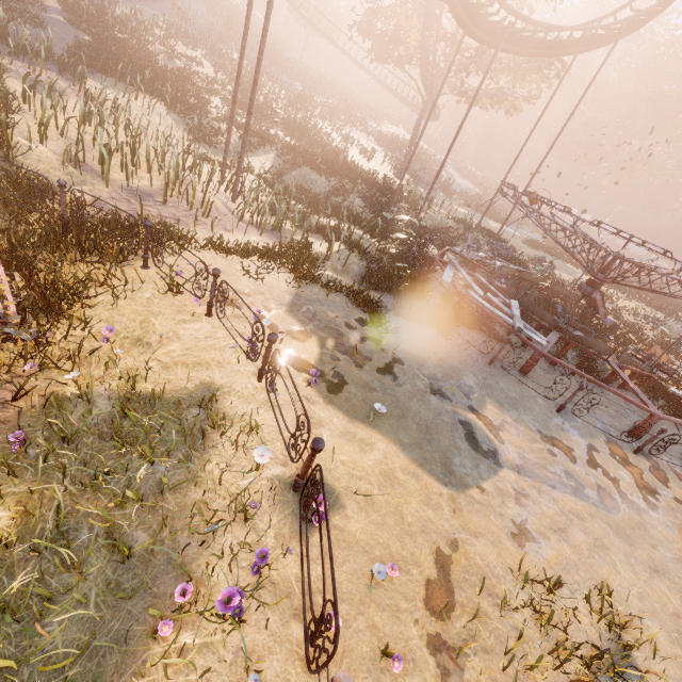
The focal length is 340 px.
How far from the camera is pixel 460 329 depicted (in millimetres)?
10977

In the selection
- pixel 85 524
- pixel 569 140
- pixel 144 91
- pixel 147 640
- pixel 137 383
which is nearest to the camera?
pixel 147 640

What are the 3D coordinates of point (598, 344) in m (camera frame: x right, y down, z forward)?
(8.31, 0.12, 11.01)

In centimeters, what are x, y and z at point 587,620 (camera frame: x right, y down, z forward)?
(290, 329, 401)

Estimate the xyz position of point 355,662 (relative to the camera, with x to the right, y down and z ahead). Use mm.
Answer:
(134, 3003, 3188)

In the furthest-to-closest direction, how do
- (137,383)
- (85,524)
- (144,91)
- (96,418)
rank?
(144,91) > (137,383) > (96,418) > (85,524)

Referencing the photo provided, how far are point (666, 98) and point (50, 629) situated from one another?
75393 millimetres

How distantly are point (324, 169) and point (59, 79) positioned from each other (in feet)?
39.1

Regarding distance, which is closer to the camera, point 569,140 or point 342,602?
point 342,602

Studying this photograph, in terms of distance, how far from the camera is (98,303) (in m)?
5.78

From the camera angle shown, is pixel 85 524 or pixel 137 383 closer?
pixel 85 524

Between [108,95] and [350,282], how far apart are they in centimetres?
1525

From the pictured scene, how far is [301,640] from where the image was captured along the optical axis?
316cm

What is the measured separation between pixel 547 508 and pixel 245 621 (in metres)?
5.17

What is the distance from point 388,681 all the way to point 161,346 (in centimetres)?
529

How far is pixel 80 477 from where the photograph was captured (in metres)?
3.78

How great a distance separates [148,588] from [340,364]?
4646 mm

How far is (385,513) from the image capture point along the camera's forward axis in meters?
4.62

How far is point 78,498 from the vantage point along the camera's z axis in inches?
143

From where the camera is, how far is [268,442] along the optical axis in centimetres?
479

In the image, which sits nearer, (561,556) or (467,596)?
(467,596)

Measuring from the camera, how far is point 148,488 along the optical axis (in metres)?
3.86

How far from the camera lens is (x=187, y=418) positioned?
4711 millimetres
